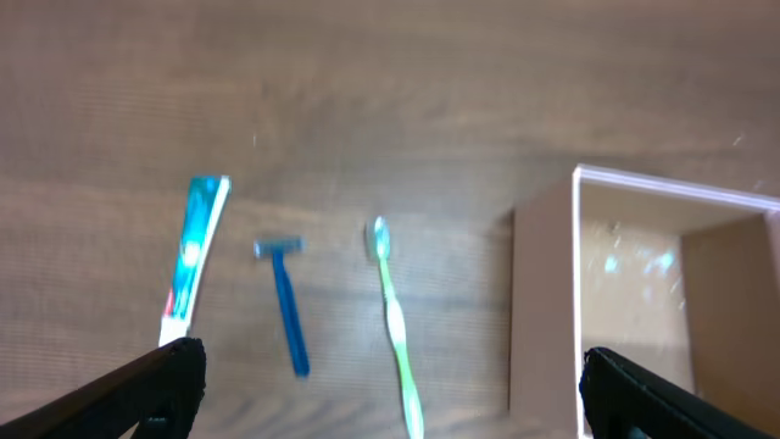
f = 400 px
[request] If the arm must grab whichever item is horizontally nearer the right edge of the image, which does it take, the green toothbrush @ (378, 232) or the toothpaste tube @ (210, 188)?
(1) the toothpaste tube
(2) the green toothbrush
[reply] 2
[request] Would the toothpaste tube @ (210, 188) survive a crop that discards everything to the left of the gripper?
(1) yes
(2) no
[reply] 2
